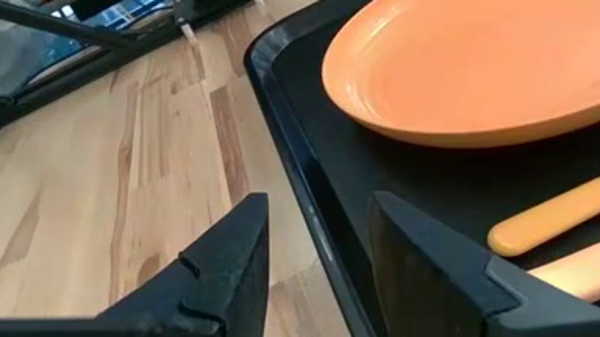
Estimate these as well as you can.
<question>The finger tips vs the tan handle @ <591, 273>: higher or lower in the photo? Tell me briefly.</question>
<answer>The finger tips are higher in the photo.</answer>
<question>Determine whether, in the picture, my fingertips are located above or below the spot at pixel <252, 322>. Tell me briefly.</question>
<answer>The fingertips appear above the spot at pixel <252, 322> in the picture.</answer>
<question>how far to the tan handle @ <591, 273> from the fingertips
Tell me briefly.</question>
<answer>The tan handle @ <591, 273> sits 15.3 cm from the gripper's fingertips.</answer>
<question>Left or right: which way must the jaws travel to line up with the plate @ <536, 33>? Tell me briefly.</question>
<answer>From the hand's current position, the plate @ <536, 33> is to the right.</answer>
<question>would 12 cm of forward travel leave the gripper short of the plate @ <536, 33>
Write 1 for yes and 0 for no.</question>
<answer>1</answer>
